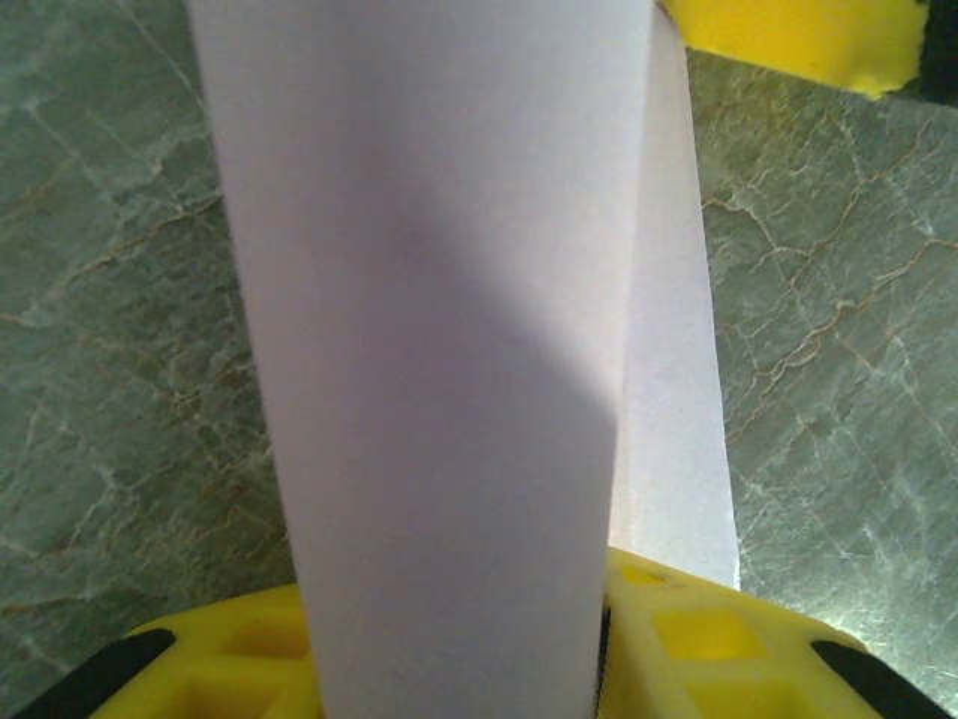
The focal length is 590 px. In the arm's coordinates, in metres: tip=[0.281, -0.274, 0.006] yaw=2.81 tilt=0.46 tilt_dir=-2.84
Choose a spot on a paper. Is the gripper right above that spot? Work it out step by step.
Paper: pixel (674, 517)
Spot straight below the gripper: (477, 576)
Error right in the image ≈ 0.038 m
Error up in the image ≈ 0.004 m
Image right, in the arm's axes = (cos(yaw), sin(yaw)) = (cos(2.81), sin(2.81)) = (-0.946, 0.326)
Image up, in the arm's axes = (-sin(yaw), cos(yaw)) = (-0.326, -0.946)
Move = error right × image right + error up × image up = 0.038 × (-0.946, 0.326) + 0.004 × (-0.326, -0.946) = (-0.037, 0.009) m
New position = tip + move = (0.281, -0.274) + (-0.037, 0.009) = (0.244, -0.265) m
Length of the move = √((-0.037)² + 0.009²) = 0.038 m
Lined up (within 0.02 m)? 0.038 ≥ 0.02, so no
